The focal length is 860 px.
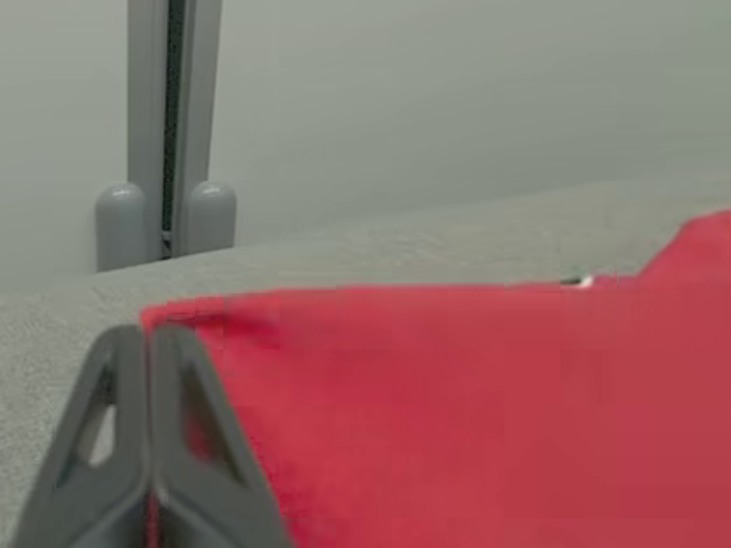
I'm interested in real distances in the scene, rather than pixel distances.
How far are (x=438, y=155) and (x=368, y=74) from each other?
11.0 centimetres

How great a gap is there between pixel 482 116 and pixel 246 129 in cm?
20.8

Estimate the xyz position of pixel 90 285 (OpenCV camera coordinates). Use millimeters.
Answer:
(-109, 4, 334)

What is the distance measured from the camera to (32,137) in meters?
0.574

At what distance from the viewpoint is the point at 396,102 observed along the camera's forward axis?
0.696 meters

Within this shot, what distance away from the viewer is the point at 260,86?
24.82 inches

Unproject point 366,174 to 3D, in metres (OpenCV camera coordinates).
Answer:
(0.000, -0.081, 0.722)

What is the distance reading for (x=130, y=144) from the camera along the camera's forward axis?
2.030ft

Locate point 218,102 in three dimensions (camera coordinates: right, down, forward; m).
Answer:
(-0.105, -0.126, 0.621)

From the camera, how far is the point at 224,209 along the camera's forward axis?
66.7cm

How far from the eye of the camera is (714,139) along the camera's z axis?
894 millimetres

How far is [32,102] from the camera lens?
0.561 m

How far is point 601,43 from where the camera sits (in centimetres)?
76.1

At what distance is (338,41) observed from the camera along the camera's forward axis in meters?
0.640
